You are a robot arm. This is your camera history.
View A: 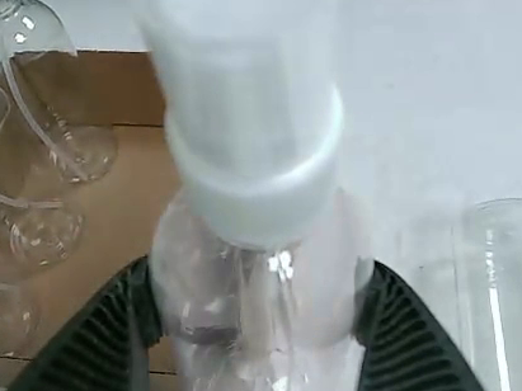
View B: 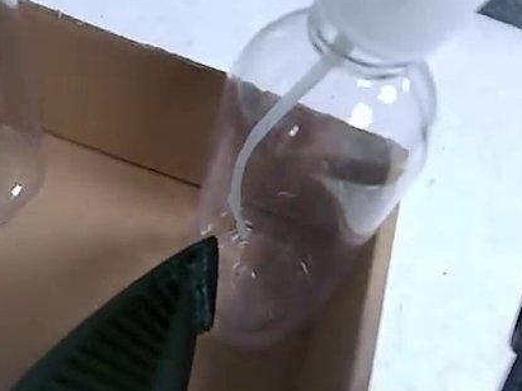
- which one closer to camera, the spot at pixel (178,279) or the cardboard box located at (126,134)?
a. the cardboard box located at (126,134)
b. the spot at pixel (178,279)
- b.
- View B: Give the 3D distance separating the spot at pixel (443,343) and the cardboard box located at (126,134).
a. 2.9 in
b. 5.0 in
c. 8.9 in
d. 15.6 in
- b.
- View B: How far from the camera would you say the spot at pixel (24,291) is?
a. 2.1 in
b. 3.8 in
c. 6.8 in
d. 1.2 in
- c.
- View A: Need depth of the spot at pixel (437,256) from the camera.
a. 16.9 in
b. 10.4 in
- b.
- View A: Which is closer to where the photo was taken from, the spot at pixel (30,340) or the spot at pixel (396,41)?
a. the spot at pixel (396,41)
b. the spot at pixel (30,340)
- b.
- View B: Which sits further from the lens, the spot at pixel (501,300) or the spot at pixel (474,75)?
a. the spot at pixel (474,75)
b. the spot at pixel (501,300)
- a.
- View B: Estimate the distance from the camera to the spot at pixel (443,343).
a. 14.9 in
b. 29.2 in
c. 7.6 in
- c.
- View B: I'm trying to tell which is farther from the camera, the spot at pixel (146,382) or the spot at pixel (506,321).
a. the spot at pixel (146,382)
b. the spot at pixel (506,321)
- b.
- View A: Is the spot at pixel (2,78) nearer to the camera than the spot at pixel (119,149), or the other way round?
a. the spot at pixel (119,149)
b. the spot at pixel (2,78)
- b.
